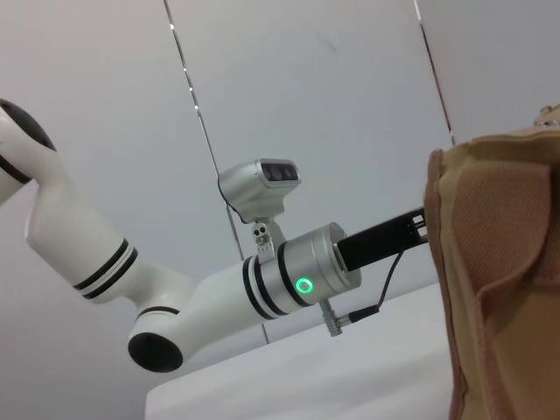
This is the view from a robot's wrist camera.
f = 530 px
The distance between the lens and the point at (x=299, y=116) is 847 millimetres.
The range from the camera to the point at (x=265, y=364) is 764 millimetres.
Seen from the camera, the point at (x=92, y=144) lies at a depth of 783 millimetres.
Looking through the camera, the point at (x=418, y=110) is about 891 millimetres away.
